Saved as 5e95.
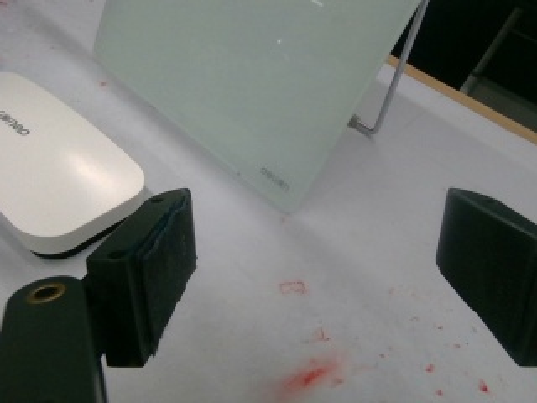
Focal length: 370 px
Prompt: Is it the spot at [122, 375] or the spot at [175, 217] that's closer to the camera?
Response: The spot at [175, 217]

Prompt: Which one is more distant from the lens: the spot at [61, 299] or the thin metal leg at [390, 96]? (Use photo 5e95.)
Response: The thin metal leg at [390, 96]

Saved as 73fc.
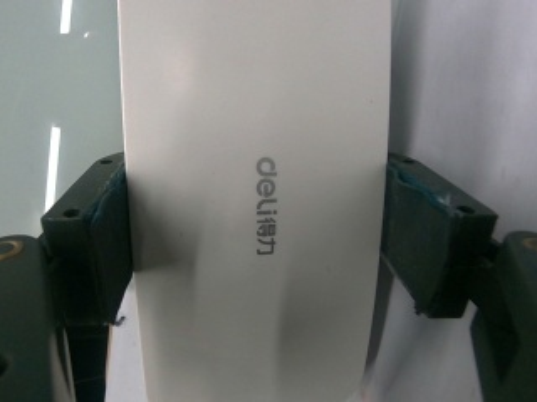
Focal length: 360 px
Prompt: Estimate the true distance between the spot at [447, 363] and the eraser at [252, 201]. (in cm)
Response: 6.8 centimetres

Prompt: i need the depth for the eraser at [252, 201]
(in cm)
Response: 8.5 centimetres

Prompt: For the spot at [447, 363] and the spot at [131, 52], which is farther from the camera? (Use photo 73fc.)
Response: The spot at [447, 363]

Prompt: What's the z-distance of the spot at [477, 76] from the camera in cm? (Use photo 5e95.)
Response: 149.4 centimetres

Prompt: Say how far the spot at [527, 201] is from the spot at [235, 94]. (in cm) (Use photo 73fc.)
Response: 7.1 centimetres

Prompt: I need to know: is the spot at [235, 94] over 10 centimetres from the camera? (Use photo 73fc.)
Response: Nope

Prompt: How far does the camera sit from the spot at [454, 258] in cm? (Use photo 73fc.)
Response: 6.9 centimetres

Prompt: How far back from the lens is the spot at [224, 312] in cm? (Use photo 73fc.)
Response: 8.8 centimetres

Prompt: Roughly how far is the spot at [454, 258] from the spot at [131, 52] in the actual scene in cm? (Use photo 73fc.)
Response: 7.8 centimetres

